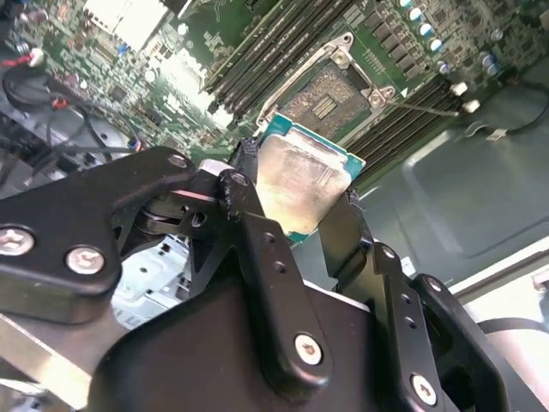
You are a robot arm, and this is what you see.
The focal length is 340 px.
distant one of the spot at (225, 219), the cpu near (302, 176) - The cpu near (302, 176)
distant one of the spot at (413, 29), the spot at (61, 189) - The spot at (413, 29)
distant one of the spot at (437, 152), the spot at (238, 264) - The spot at (437, 152)
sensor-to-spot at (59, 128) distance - 29.9 cm
